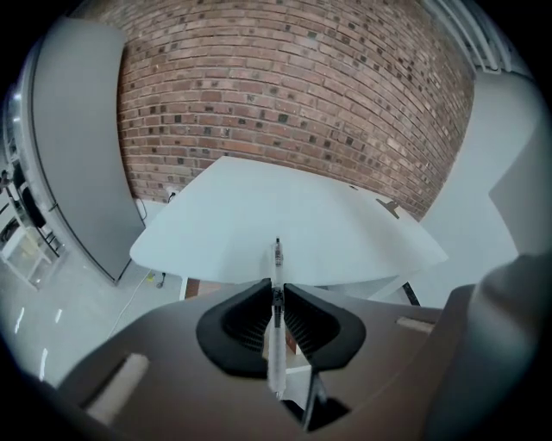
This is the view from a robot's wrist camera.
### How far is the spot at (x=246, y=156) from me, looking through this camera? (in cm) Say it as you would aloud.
sixty-four centimetres

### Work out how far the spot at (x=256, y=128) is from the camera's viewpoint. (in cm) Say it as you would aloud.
fifty-six centimetres

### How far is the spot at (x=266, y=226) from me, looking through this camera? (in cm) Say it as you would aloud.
twenty-six centimetres

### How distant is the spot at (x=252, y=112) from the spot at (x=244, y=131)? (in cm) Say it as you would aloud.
ten centimetres

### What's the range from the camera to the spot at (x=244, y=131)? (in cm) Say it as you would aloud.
fifty-six centimetres

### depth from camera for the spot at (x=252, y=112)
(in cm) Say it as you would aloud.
fifty-one centimetres

